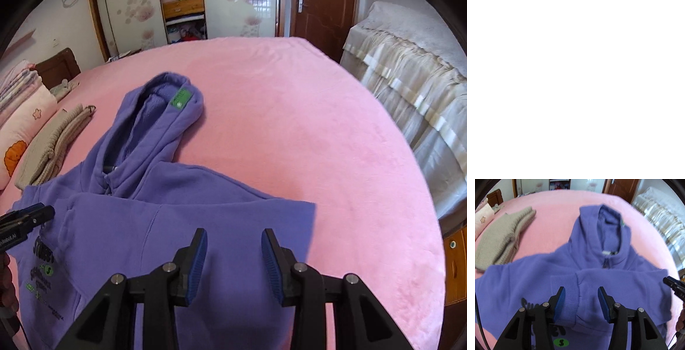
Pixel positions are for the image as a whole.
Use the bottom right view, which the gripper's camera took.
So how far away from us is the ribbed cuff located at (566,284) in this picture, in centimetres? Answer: 15.0 centimetres
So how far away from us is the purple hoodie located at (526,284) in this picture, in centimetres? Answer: 13.0 centimetres
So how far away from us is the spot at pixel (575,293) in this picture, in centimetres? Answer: 14.4 centimetres
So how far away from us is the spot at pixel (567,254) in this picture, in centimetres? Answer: 17.7 centimetres
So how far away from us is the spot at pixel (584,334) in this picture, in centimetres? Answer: 10.7 centimetres
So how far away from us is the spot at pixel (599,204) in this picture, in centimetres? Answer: 46.1 centimetres
